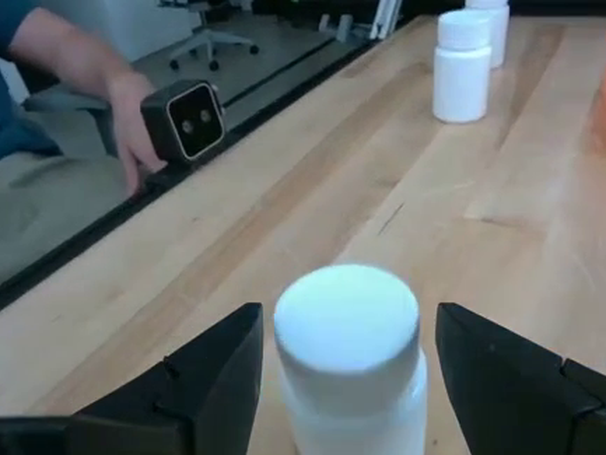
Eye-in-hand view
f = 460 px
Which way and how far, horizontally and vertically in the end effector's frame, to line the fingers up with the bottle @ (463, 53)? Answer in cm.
right: 9.0 cm, up: 7.1 cm
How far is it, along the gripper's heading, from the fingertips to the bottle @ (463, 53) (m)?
0.239 m
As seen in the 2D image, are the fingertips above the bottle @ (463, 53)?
no
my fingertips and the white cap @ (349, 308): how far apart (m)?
0.005 m
